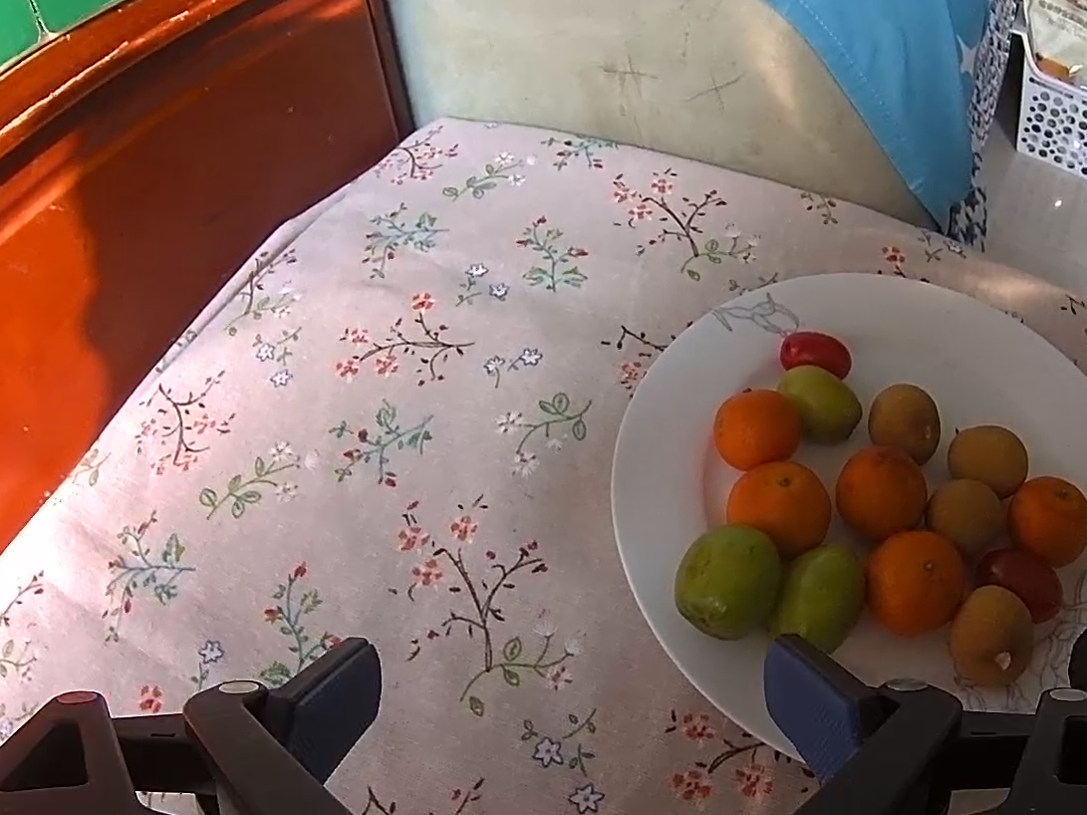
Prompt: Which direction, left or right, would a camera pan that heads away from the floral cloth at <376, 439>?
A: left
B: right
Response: B

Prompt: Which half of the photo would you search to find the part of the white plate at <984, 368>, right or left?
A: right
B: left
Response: A

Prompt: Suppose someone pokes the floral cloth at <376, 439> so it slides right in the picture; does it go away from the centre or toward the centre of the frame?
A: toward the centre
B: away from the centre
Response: A

